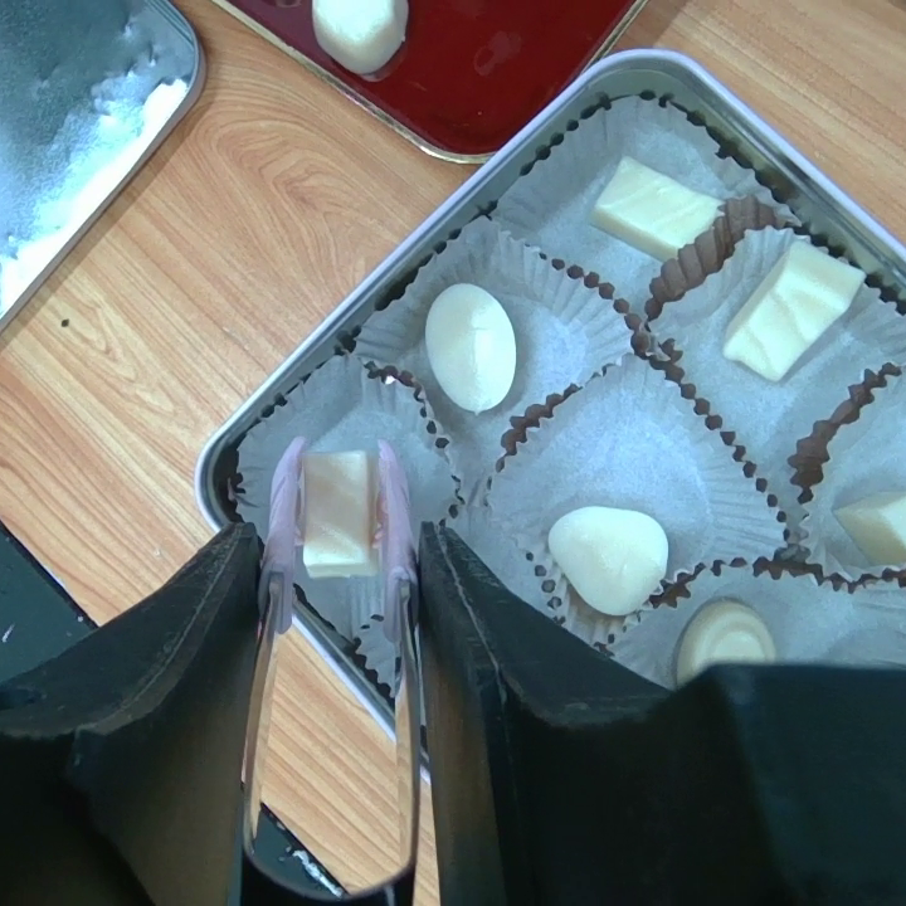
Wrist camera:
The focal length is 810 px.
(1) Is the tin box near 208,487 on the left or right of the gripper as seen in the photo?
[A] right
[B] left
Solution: [B] left
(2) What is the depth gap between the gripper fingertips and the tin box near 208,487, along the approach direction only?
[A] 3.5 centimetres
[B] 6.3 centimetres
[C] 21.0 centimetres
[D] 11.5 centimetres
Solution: [B] 6.3 centimetres
